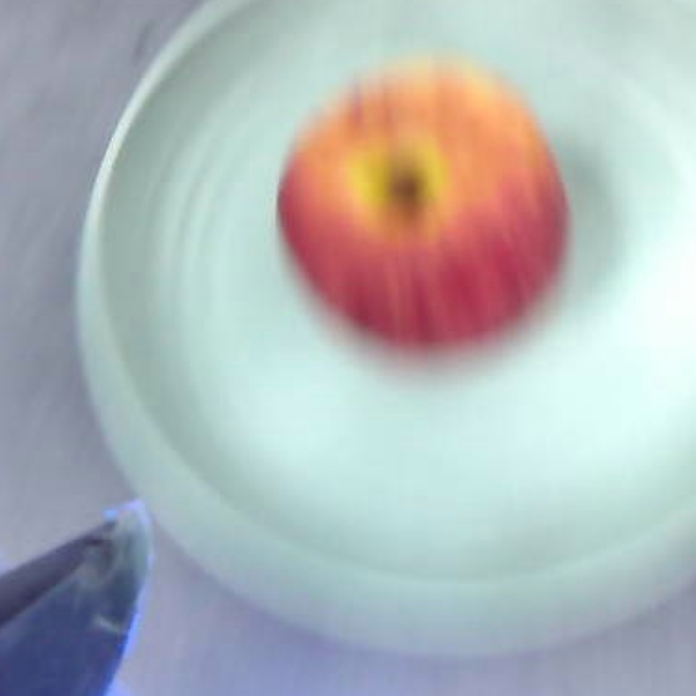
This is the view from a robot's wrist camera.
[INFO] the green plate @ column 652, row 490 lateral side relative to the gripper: right
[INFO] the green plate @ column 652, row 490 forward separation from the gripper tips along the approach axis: 9cm
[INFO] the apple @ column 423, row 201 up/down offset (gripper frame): up: 4cm
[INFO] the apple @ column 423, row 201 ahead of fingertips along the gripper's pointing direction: 7cm
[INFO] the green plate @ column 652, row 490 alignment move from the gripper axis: right: 6cm, then down: 4cm
